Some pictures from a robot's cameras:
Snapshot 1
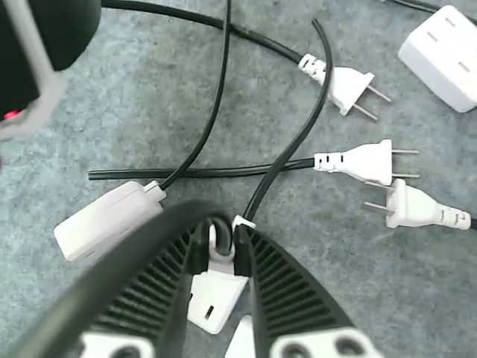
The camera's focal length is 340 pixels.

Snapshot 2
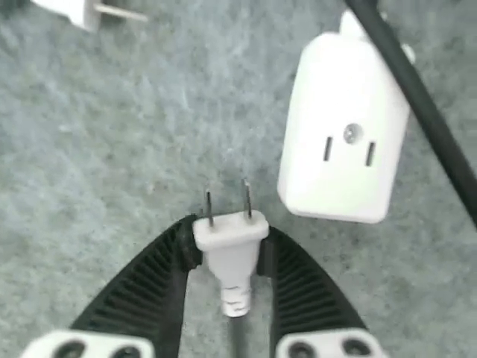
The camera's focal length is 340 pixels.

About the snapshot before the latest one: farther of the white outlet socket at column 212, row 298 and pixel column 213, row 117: pixel column 213, row 117
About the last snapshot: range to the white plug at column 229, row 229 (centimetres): 10
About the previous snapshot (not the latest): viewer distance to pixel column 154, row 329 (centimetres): 8
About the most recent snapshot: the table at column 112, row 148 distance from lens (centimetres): 11
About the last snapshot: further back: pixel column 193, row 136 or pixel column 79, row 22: pixel column 193, row 136
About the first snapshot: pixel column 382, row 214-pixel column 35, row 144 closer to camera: pixel column 382, row 214
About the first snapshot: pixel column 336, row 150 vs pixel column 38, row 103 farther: pixel column 336, row 150
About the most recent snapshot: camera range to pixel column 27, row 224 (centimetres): 12
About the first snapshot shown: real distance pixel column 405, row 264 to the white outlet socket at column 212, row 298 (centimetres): 10
